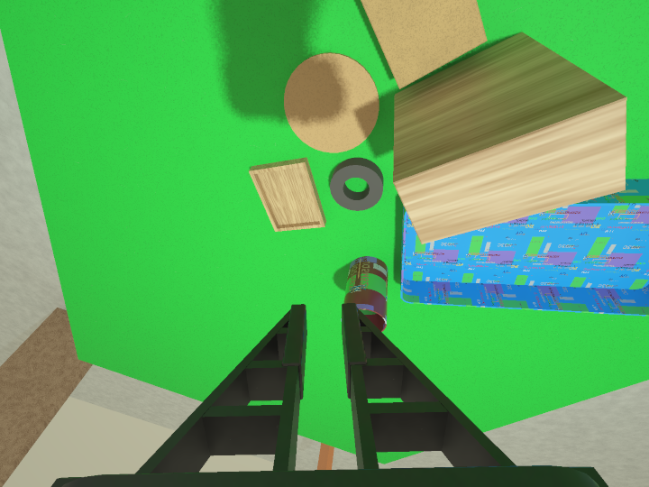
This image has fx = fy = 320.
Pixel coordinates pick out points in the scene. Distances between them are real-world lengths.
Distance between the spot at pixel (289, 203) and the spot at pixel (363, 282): 14.9 cm
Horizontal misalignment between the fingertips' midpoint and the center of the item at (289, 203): 16.5 cm
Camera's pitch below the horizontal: 47°
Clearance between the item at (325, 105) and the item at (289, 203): 1.7 cm
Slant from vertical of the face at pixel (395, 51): 90°
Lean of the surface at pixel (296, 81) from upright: 90°
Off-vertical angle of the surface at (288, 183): 90°
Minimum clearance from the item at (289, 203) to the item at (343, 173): 2.3 cm
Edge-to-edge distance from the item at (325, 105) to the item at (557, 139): 1.6 cm
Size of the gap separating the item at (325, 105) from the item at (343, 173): 1.2 cm
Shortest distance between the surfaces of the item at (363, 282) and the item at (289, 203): 8.1 cm
